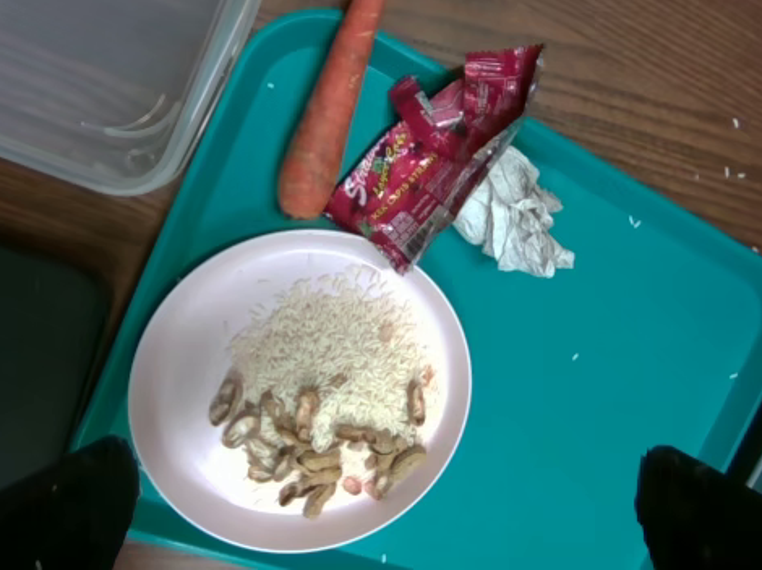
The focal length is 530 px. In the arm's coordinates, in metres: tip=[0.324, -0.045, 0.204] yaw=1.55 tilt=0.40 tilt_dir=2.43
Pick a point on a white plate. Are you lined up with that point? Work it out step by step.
White plate: pixel (184, 360)
Going straight down, the gripper lands at: (290, 287)
Error right in the image ≈ -0.057 m
Error up in the image ≈ -0.038 m
Image right, in the arm's axes = (cos(yaw), sin(yaw)) = (cos(1.55), sin(1.55)) = (0.021, 1.000)
Image up, in the arm's axes = (-sin(yaw), cos(yaw)) = (-1.000, 0.021)
Move = error right × image right + error up × image up = -0.057 × (0.021, 1.000) + (-0.038) × (-1.000, 0.021) = (0.037, -0.058) m
New position = tip + move = (0.324, -0.045) + (0.037, -0.058) = (0.361, -0.103) m
Length of the move = √(0.037² + (-0.058)²) = 0.069 m
Lined up (within 0.02 m)? 0.069 ≥ 0.02, so no
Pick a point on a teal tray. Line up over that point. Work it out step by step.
Teal tray: pixel (670, 308)
Going straight down, the gripper lands at: (290, 287)
Error right in the image ≈ 0.260 m
Error up in the image ≈ -0.026 m
Image right, in the arm's axes = (cos(yaw), sin(yaw)) = (cos(1.55), sin(1.55)) = (0.021, 1.000)
Image up, in the arm's axes = (-sin(yaw), cos(yaw)) = (-1.000, 0.021)
Move = error right × image right + error up × image up = 0.260 × (0.021, 1.000) + (-0.026) × (-1.000, 0.021) = (0.031, 0.259) m
New position = tip + move = (0.324, -0.045) + (0.031, 0.259) = (0.355, 0.214) m
Length of the move = √(0.031² + 0.259²) = 0.261 m
Lined up before the move (within 0.02 m)? 0.261 ≥ 0.02, so no
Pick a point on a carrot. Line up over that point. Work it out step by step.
Carrot: pixel (313, 157)
Going straight down, the gripper lands at: (290, 287)
Error right in the image ≈ 0.011 m
Error up in the image ≈ 0.067 m
Image right, in the arm's axes = (cos(yaw), sin(yaw)) = (cos(1.55), sin(1.55)) = (0.021, 1.000)
Image up, in the arm's axes = (-sin(yaw), cos(yaw)) = (-1.000, 0.021)
Move = error right × image right + error up × image up = 0.011 × (0.021, 1.000) + 0.067 × (-1.000, 0.021) = (-0.067, 0.012) m
New position = tip + move = (0.324, -0.045) + (-0.067, 0.012) = (0.257, -0.033) m
Length of the move = √((-0.067)² + 0.012²) = 0.068 m
Lined up before the move (within 0.02 m)? 0.068 ≥ 0.02, so no
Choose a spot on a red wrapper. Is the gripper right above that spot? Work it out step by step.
Red wrapper: pixel (396, 203)
Going straight down, the gripper lands at: (290, 287)
Error right in the image ≈ 0.057 m
Error up in the image ≈ 0.045 m
Image right, in the arm's axes = (cos(yaw), sin(yaw)) = (cos(1.55), sin(1.55)) = (0.021, 1.000)
Image up, in the arm's axes = (-sin(yaw), cos(yaw)) = (-1.000, 0.021)
Move = error right × image right + error up × image up = 0.057 × (0.021, 1.000) + 0.045 × (-1.000, 0.021) = (-0.044, 0.058) m
New position = tip + move = (0.324, -0.045) + (-0.044, 0.058) = (0.280, 0.013) m
Length of the move = √((-0.044)² + 0.058²) = 0.073 m
Lined up (within 0.02 m)? 0.073 ≥ 0.02, so no
